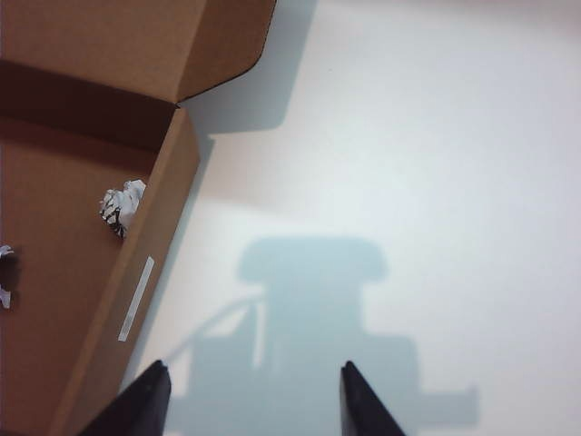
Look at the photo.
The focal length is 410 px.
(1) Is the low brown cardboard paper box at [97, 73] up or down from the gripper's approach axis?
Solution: up
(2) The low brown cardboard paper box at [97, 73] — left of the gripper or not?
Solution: Yes
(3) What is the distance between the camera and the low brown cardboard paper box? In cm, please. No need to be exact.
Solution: 22
